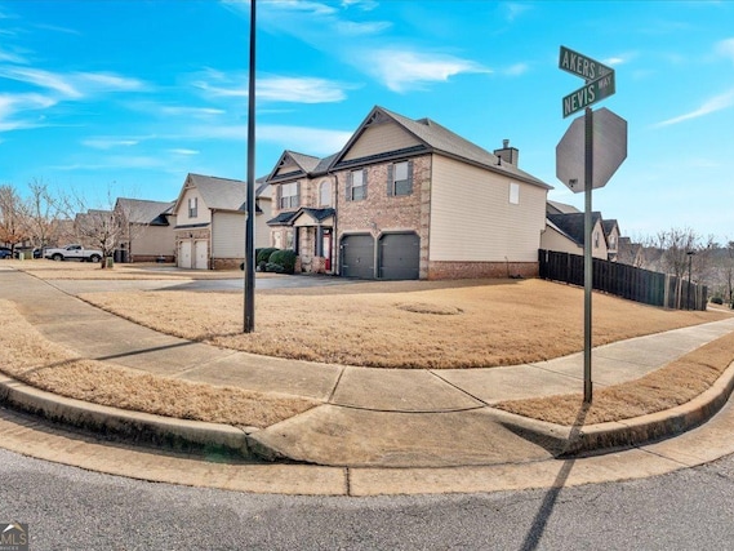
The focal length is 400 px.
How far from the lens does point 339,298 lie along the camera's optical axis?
11993 millimetres

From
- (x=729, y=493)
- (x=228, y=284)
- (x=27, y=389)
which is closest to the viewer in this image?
(x=729, y=493)

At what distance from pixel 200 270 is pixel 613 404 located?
30.6 meters

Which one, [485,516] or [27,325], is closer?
[485,516]

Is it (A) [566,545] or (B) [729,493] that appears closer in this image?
(A) [566,545]

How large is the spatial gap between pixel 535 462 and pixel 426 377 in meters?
1.97

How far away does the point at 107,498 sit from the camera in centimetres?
272

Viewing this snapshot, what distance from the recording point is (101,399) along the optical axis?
3929mm

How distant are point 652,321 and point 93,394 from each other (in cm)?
1361

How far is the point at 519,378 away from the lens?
215 inches

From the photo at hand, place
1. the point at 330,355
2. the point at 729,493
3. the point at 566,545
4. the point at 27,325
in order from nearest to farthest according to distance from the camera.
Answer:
the point at 566,545 < the point at 729,493 < the point at 330,355 < the point at 27,325

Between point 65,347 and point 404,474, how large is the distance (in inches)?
214

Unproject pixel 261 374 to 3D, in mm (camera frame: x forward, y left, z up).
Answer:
(5047, 1340, -1256)

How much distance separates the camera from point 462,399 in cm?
462

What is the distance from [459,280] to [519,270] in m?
6.52

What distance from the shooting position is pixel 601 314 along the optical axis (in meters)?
12.7

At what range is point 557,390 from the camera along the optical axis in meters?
5.05

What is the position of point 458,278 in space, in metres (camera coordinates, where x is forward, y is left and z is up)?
(20.59, -4.67, -0.13)

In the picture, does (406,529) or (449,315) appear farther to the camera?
(449,315)

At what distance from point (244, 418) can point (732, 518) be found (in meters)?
3.77

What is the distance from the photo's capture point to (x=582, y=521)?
2.71 m

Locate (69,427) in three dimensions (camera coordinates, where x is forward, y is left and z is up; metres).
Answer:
(3.77, 2.84, -1.45)

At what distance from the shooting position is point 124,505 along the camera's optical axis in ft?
8.73
